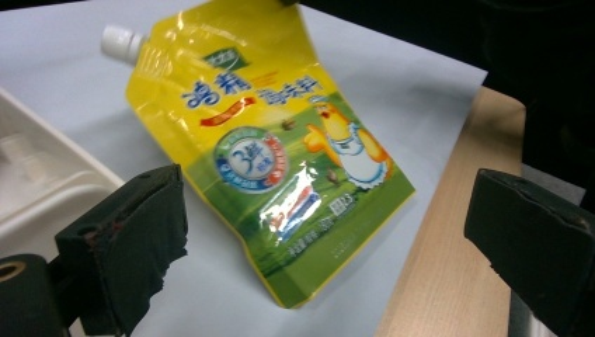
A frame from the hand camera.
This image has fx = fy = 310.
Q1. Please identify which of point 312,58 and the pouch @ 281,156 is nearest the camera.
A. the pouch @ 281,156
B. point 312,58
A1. A

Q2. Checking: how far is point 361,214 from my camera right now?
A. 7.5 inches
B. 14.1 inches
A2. A

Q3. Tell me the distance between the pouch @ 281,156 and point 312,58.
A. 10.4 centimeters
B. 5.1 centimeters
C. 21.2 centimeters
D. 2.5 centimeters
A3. A

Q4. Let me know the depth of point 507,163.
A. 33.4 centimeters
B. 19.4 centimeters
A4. A

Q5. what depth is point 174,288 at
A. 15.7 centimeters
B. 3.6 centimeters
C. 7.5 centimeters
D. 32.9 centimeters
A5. A

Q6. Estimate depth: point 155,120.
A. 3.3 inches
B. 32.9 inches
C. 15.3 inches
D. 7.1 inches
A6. D

